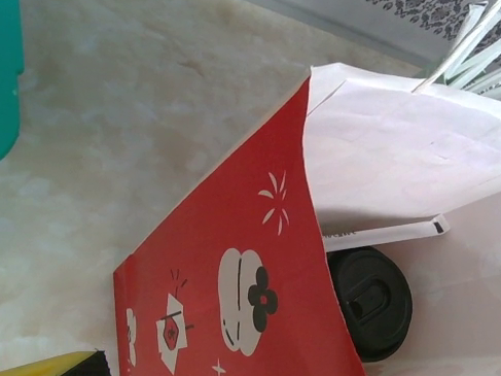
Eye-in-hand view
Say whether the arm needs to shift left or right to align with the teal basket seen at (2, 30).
I'm going with left.
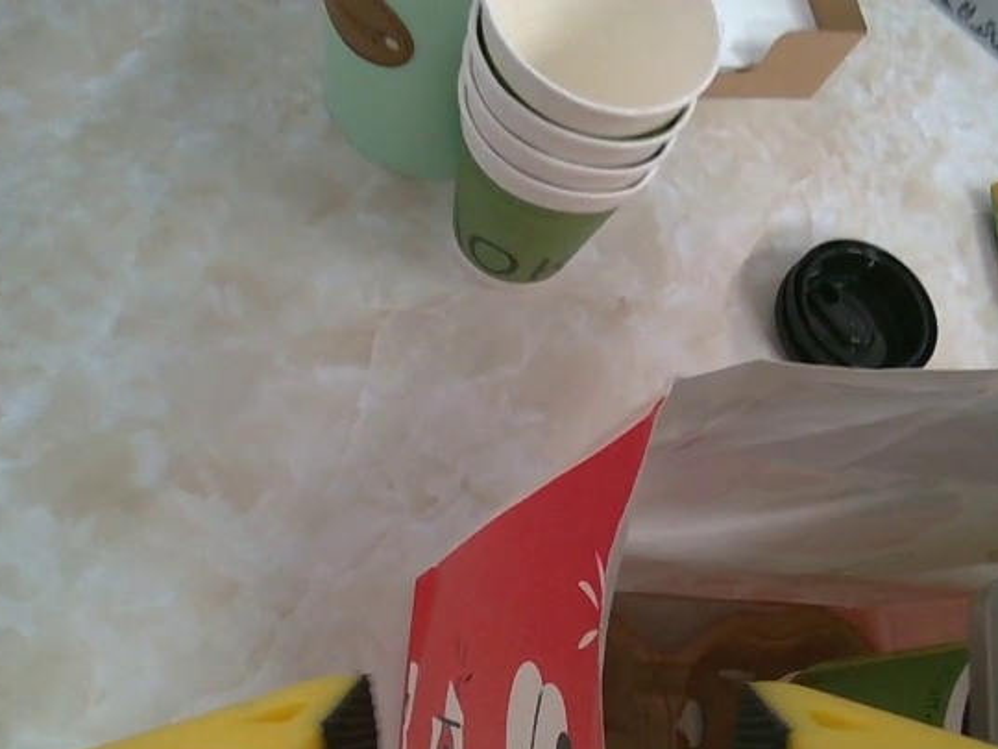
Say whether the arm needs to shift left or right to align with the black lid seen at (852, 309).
I'm going with right.
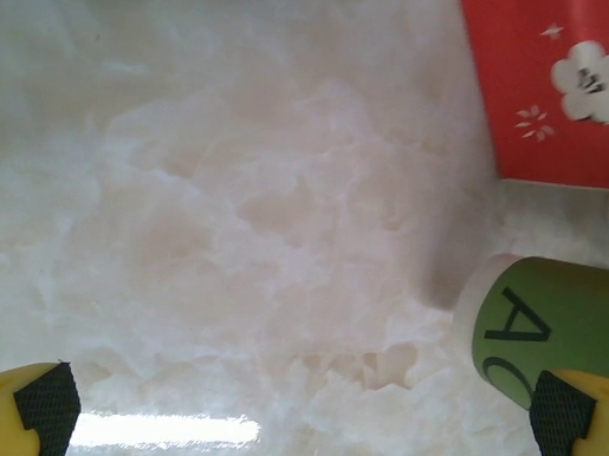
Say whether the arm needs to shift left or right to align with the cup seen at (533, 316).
I'm going with right.
